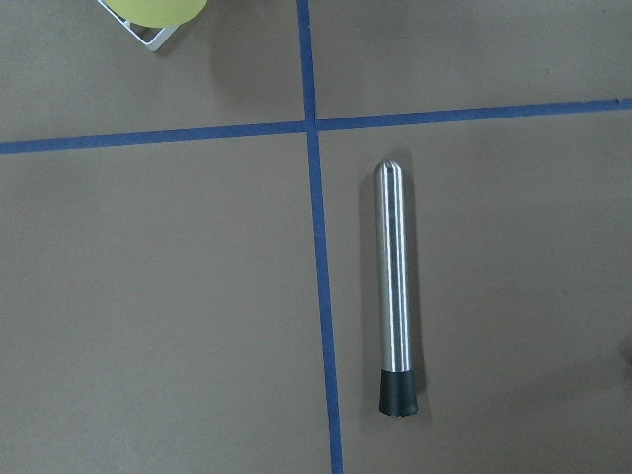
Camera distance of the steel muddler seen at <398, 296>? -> 38.0 cm
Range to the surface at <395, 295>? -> 38.1 cm
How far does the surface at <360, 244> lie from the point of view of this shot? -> 39.5 cm
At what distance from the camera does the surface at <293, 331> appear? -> 39.6 cm
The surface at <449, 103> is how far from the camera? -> 39.4 cm
